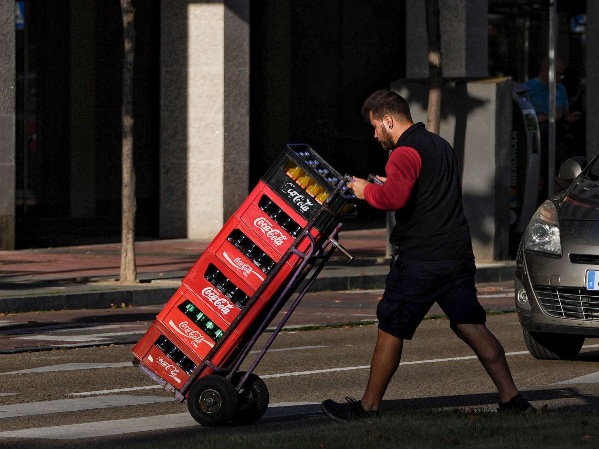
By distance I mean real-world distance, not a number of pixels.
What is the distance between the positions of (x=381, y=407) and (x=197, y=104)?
959 inches

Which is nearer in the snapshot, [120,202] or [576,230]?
[576,230]

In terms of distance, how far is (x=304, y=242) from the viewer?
12.0 meters

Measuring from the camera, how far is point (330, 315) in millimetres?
22798

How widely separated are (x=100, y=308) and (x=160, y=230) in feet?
46.9

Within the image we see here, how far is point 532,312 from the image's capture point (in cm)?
1615

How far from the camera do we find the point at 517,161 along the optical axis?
3207 centimetres

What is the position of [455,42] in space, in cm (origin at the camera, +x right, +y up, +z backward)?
(251, 294, -3945)

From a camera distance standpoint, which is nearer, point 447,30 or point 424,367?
point 424,367

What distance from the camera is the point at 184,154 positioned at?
37370 millimetres

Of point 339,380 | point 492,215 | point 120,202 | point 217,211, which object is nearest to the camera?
point 339,380

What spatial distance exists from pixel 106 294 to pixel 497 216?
8589mm

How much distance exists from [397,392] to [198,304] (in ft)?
7.43

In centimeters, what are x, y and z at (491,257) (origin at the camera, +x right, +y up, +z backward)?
(245, -42, -3115)

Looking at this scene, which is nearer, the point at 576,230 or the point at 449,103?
the point at 576,230

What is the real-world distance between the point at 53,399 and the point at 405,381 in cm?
234

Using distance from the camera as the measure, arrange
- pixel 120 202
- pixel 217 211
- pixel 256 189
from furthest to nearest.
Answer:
pixel 120 202 → pixel 217 211 → pixel 256 189

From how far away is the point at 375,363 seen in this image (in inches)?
462

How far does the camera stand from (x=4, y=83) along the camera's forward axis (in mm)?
32457

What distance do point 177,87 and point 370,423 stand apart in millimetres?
26214

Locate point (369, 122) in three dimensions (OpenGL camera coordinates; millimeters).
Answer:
(347, 508, -12134)

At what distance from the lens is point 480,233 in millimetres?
31226

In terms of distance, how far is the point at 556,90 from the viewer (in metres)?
34.1
